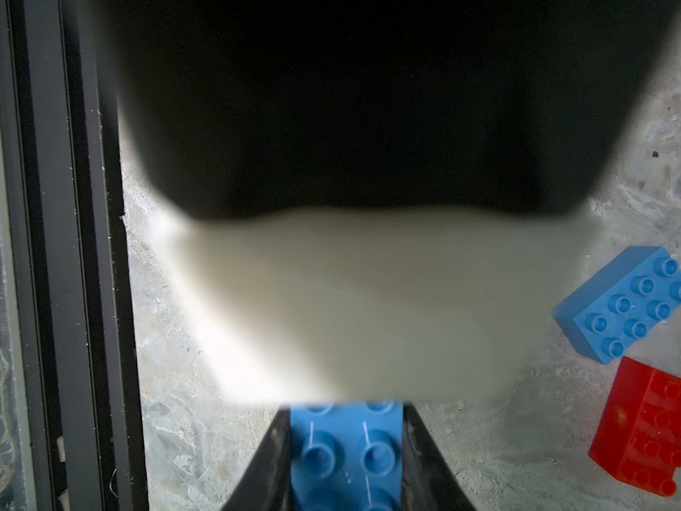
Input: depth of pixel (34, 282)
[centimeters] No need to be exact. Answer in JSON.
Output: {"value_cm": 17}
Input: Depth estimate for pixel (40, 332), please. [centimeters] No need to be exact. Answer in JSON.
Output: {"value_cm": 17}
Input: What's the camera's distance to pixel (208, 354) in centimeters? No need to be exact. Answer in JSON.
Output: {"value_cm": 17}
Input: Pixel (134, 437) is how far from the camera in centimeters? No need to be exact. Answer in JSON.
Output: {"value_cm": 18}
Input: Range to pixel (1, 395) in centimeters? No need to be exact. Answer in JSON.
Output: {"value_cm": 17}
